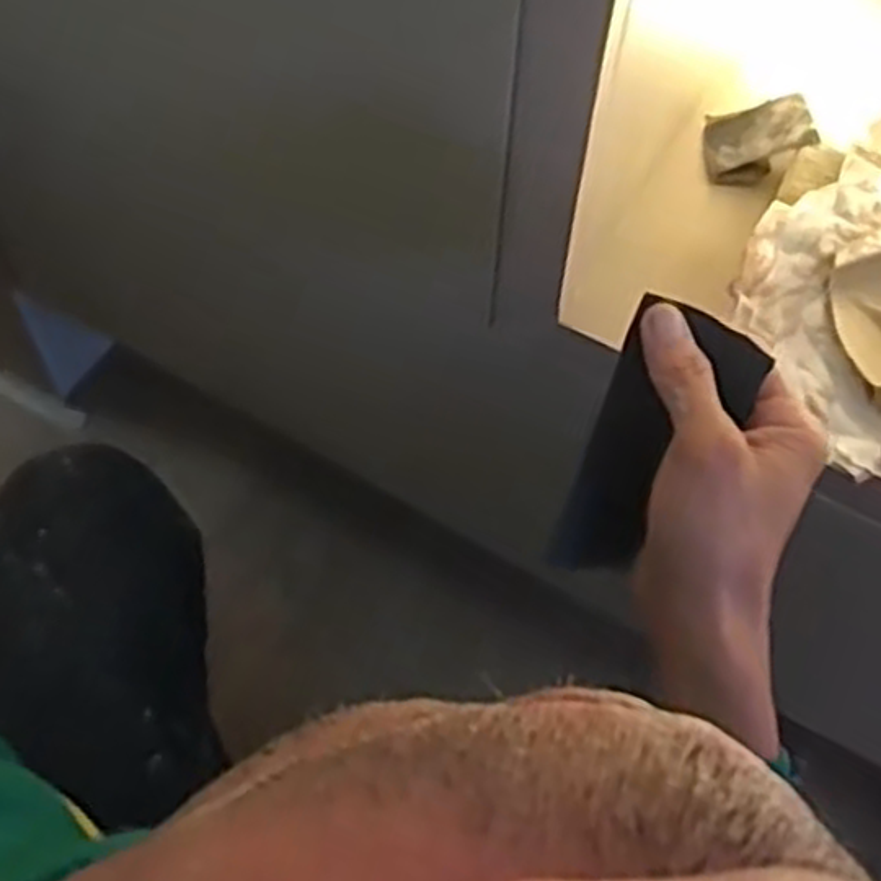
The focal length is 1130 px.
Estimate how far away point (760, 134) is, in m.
0.696
